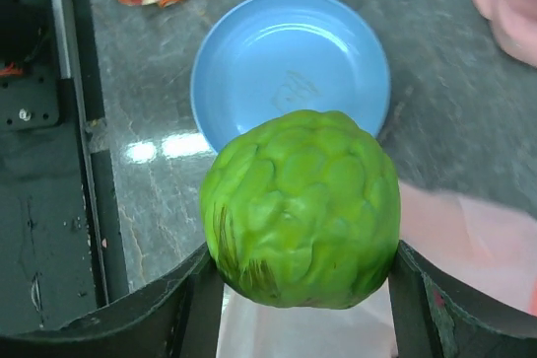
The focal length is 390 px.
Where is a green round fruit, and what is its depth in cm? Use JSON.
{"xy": [301, 198], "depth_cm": 10.3}
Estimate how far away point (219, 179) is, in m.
0.12
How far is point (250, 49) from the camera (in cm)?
40.8
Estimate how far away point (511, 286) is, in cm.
24.8
